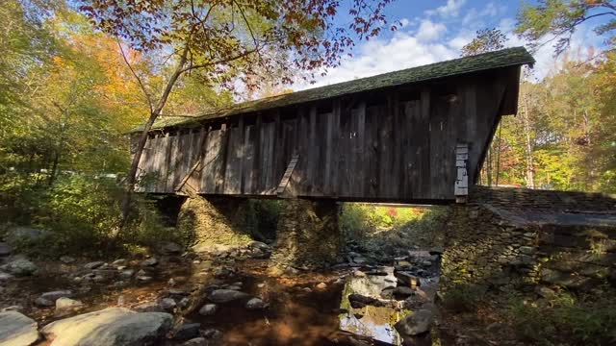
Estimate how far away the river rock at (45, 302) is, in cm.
544.5
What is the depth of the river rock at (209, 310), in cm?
584.4
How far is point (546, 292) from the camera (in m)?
4.785
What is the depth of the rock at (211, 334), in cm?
483.8
